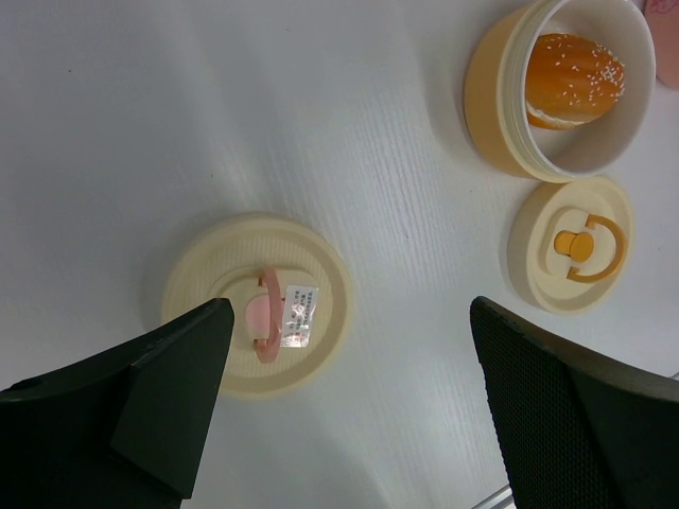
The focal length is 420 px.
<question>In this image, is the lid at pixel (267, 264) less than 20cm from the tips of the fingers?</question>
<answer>yes</answer>
